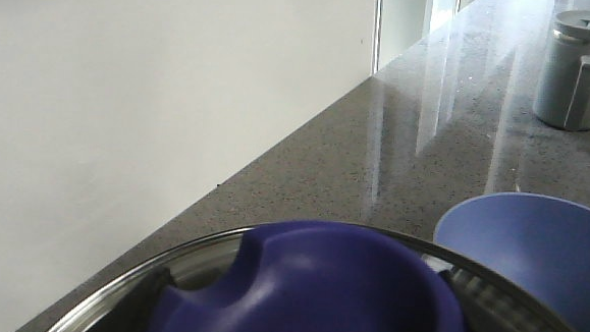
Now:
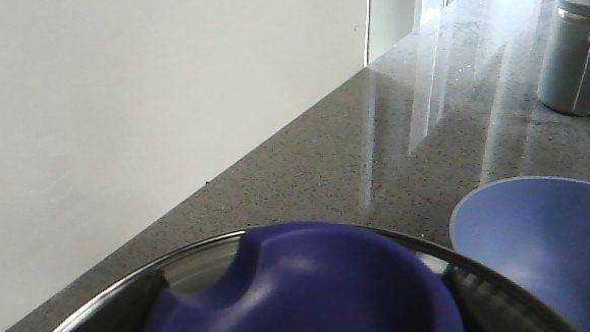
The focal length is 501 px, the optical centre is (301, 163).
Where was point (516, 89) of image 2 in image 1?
[513, 102]
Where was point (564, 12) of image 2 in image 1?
[558, 33]
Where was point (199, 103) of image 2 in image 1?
[213, 113]
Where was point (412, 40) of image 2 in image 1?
[418, 49]
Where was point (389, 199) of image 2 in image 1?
[385, 206]
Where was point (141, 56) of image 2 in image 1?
[162, 72]
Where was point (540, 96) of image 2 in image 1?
[535, 110]
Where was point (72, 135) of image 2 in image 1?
[100, 144]
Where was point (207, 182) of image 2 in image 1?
[218, 185]
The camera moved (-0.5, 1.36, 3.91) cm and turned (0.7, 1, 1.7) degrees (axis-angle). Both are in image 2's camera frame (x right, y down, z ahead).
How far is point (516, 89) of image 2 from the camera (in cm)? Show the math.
Same point in image 1: (513, 102)
Lens distortion: small
Corrected for the turn = (513, 102) rotated by (-0.7, -1, -1.7) degrees = (501, 103)
Shift in x = 501 - 516 = -15 px
Pixels from centre = 501 - 301 = 200 px
Depth = (focal length * move right - pixels from centre * move ahead) / shift = (501 * (-0.5) - 200 * 3.91) / (-15) = (-250.5 - 782) / (-15) = -1032.5 / (-15) = 68.8 cm
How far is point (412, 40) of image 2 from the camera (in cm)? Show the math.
Same point in image 1: (418, 49)
Lens distortion: small
Corrected for the turn = (418, 49) rotated by (-0.7, -1, -1.7) degrees = (405, 53)
Shift in y = 53 - 40 = 13 px
Pixels from centre = 53 - 163 = -110 px
Depth = (focal length * move down - pixels from centre * move ahead) / shift = (501 * 1.36 - (-110) * 3.91) / 13 = (681.36 - (-430.1)) / 13 = 1111.46 / 13 = 85.5 cm
